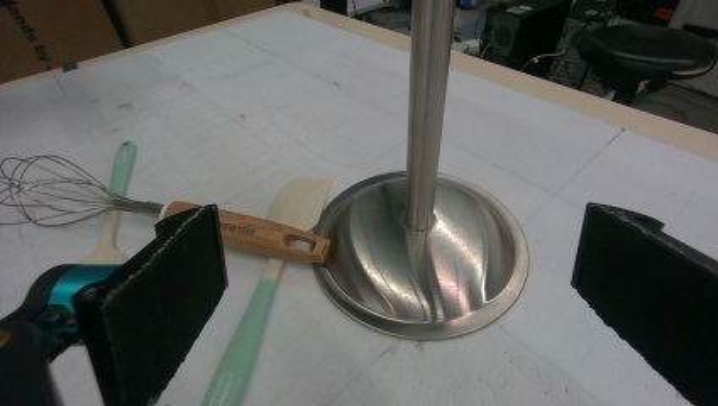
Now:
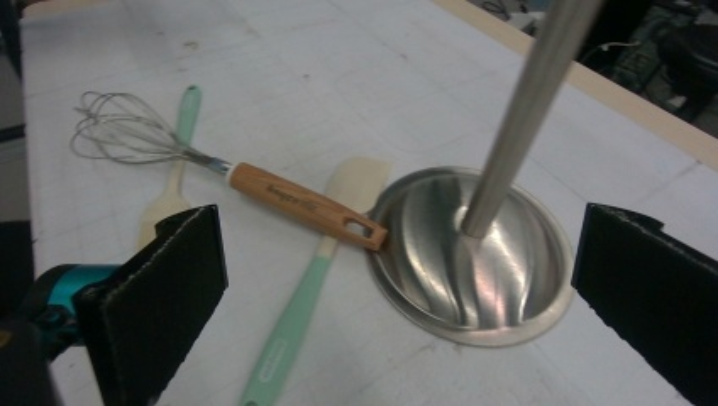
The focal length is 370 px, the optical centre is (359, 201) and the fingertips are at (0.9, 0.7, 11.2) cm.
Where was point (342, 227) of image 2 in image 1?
[284, 245]
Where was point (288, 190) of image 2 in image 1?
[224, 218]
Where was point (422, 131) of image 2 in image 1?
[360, 145]
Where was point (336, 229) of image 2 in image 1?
[278, 249]
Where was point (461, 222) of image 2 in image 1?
[405, 218]
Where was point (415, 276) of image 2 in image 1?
[368, 280]
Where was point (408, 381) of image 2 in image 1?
[372, 390]
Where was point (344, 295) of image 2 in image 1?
[295, 314]
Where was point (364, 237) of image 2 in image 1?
[309, 251]
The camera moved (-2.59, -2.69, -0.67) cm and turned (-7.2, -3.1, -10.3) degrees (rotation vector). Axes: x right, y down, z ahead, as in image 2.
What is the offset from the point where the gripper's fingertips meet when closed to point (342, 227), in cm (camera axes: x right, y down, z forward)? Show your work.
In image 1: (284, 245)
Lens distortion: small
With the camera's turn undone = (284, 245) rotated by (7.2, 3.1, 10.3) degrees = (302, 186)
Shift in y = 186 − 227 = -41 px
Pixels from centre = 186 − 201 = -15 px
Depth = (focal length × move down − pixels from centre × move ahead) / shift = (370 × (-2.69) − (-15) × (-0.67)) / (-41) = (-995.3 − 10.05) / (-41) = -1005.35 / (-41) = 24.5 cm
Right of the camera = (x − centre x) × depth / focal length = (342 − 359) × 24.5 / 370 = -1.1 cm
Down from the camera = (y − centre y) × depth / focal length = (227 − 201) × 24.5 / 370 = 1.7 cm
From the fingertips = (right, down, depth) − fingertips = (-1.1, 1.7, 24.5) − (0.9, 0.7, 11.2) = (-2.0, 1.0, 13.3) cm
Would closing now pinch that exact spot? no
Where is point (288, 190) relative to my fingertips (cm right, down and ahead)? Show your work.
In image 1: (224, 218)
Lens distortion: small
With the camera's turn undone = (224, 218) rotated by (7.2, 3.1, 10.3) degrees = (249, 149)
Shift in y = 149 − 190 = -41 px
Pixels from centre = 149 − 201 = -52 px
Depth = (focal length × move down − pixels from centre × move ahead) / shift = (370 × (-2.69) − (-52) × (-0.67)) / (-41) = (-995.3 − 34.84) / (-41) = -1030.14 / (-41) = 25.1 cm
Right of the camera = (x − centre x) × depth / focal length = (288 − 359) × 25.1 / 370 = -4.8 cm
Down from the camera = (y − centre y) × depth / focal length = (190 − 201) × 25.1 / 370 = -0.7 cm
From the fingertips = (right, down, depth) − fingertips = (-4.8, -0.7, 25.1) − (0.9, 0.7, 11.2) = (-5.7, -1.4, 13.9) cm
Would closing now pinch that exact spot? no
